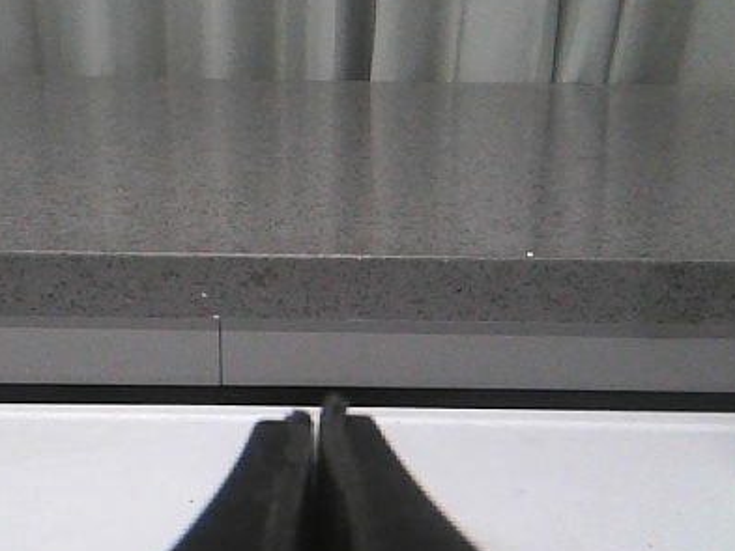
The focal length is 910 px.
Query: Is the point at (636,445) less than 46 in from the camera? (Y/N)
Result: Y
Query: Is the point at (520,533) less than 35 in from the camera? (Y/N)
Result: Y
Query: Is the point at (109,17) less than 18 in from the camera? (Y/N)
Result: N
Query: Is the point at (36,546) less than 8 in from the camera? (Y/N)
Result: N
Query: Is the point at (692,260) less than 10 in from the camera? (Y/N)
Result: N
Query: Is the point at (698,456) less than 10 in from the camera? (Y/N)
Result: N
